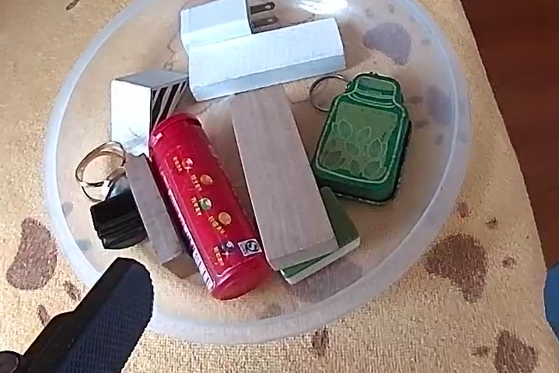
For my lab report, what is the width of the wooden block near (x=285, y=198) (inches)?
About 1 inch

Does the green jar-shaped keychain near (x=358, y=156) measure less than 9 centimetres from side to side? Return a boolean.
True

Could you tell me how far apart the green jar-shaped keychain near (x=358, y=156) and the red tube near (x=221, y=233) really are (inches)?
About 3 inches

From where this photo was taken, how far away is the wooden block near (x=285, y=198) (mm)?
About 203 millimetres

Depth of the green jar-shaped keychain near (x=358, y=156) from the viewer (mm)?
About 227 millimetres

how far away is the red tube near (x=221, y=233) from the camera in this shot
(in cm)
About 20 centimetres

